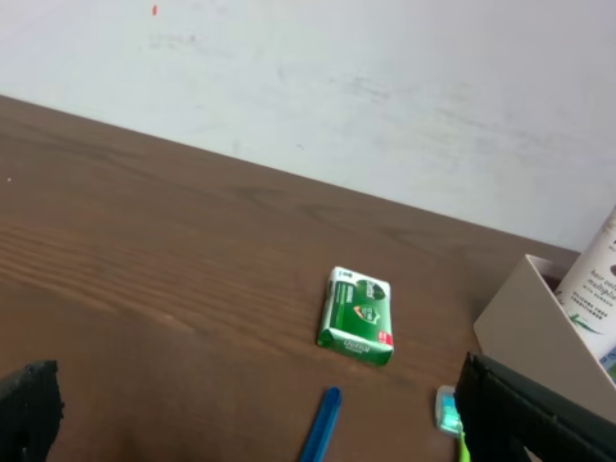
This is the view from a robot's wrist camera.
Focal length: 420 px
<question>From the camera's view, which side of the soap bar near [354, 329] faces away from the tube, right or left, so a sideways reach there won't hit the tube? Format: JSON</question>
<answer>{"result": "left"}</answer>
<question>If I'm facing the camera, should I look to my left or right of the tube to find the soap bar? Format: JSON</question>
<answer>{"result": "right"}</answer>
